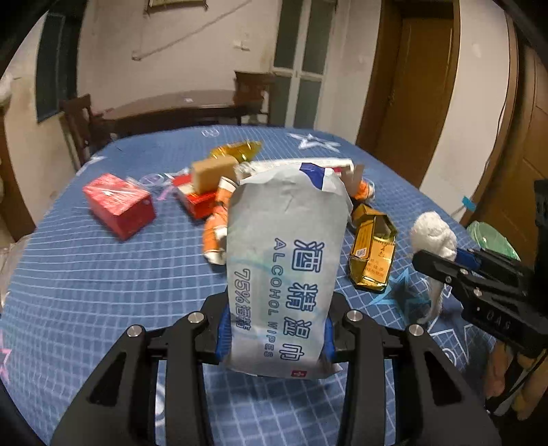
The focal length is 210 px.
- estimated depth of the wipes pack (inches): 2.8
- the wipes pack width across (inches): 1.6
